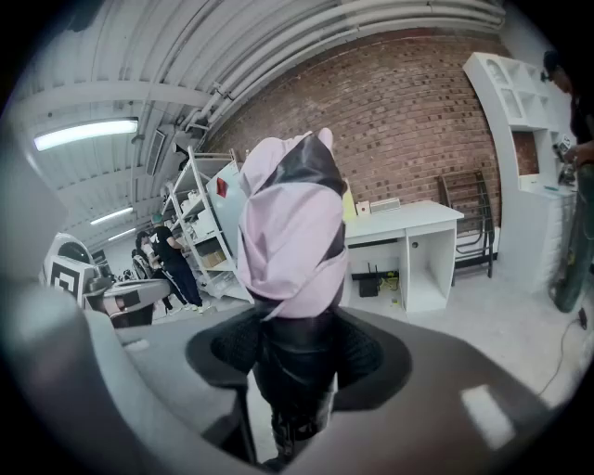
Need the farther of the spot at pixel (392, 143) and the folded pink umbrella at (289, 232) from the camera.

The spot at pixel (392, 143)

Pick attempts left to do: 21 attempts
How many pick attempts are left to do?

21 attempts

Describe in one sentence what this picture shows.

A fisheye view of a workshop-like room shows a pink and black wrapped object upright in the centre, with a white desk, shelves and a few people around it.

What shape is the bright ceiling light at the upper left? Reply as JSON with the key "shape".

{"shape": "long rectangle"}

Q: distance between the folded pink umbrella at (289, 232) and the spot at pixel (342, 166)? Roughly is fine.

1372 mm

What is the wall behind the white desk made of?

Reddish-brown brick

